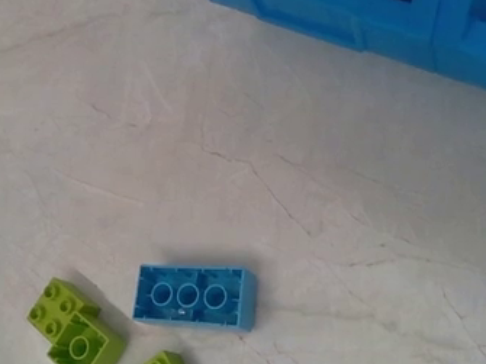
If the small green brick at pixel [86, 350]'s image x-coordinate (increasing rightward) were mistakenly reported using the blue lego at pixel [189, 298]'s, would the value be too small or too large? Answer: too large
Should a gripper that must stay clear of the small green brick at pixel [86, 350] avoid moving left from the blue lego at pixel [189, 298], as seen by the camera? Answer: yes
